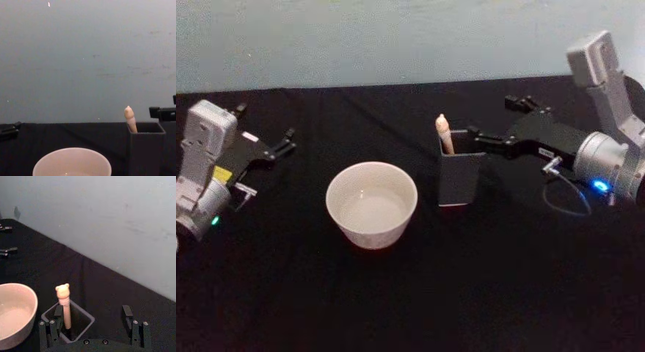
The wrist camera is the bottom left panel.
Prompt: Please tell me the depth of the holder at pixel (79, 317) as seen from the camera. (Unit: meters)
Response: I'd estimate 0.231 m.

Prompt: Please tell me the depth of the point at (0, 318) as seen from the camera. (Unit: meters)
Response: I'd estimate 0.317 m.

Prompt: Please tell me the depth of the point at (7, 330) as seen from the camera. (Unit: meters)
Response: I'd estimate 0.300 m.

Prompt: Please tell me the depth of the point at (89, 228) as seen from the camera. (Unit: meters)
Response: I'd estimate 0.507 m.

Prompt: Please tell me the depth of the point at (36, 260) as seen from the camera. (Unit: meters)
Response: I'd estimate 0.522 m.

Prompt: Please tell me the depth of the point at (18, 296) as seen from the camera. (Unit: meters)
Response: I'd estimate 0.330 m.

